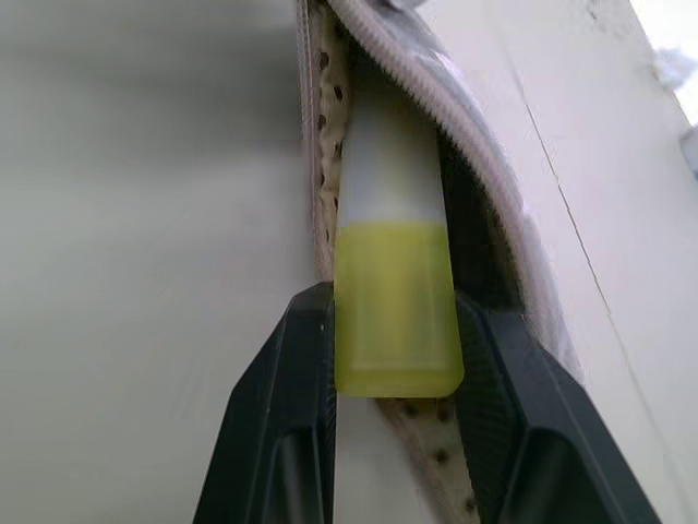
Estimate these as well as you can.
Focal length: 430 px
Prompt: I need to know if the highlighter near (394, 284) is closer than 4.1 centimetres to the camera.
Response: no

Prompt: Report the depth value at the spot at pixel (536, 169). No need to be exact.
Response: 24 centimetres

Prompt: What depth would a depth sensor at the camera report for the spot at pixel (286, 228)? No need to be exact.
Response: 13 centimetres

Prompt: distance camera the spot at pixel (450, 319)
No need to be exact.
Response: 8 centimetres

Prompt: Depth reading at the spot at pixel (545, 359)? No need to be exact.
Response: 7 centimetres

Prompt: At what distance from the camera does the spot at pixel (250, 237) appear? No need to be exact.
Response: 12 centimetres

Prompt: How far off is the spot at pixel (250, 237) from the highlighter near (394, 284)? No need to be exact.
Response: 5 centimetres

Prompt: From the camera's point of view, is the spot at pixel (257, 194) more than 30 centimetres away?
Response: no

